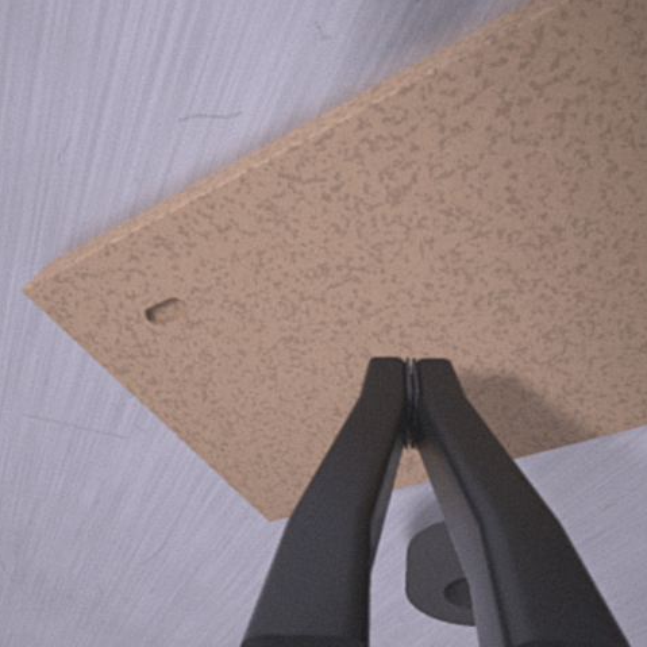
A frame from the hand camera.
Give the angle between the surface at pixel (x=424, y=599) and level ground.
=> around 0°
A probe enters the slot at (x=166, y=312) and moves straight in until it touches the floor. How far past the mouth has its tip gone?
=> around 0.3 cm
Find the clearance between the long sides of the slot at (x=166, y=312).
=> around 0.8 cm
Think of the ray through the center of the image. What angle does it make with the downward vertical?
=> around 39°
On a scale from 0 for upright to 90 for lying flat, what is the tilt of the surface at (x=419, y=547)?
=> around 0°
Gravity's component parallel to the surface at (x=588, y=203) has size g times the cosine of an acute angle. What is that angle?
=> around 90°
